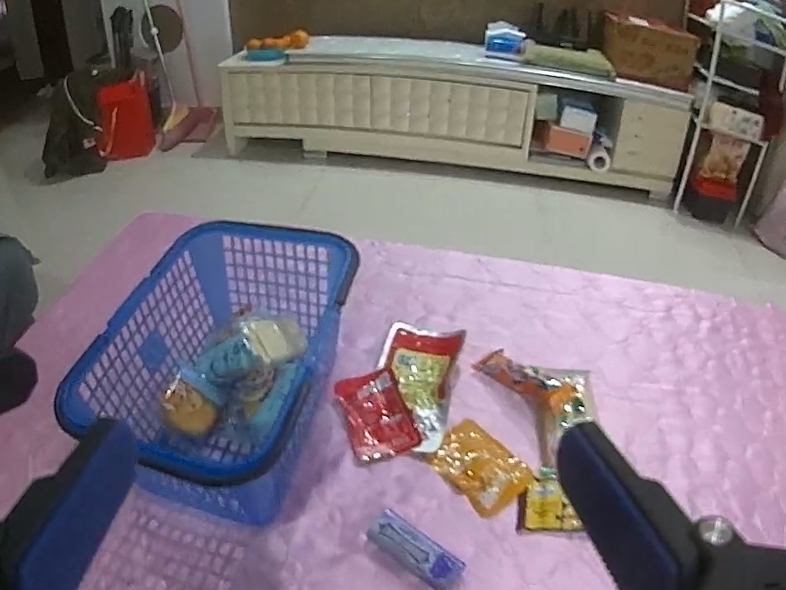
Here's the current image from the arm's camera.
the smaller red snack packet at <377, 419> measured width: 56 mm
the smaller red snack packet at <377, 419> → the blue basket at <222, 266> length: 210 mm
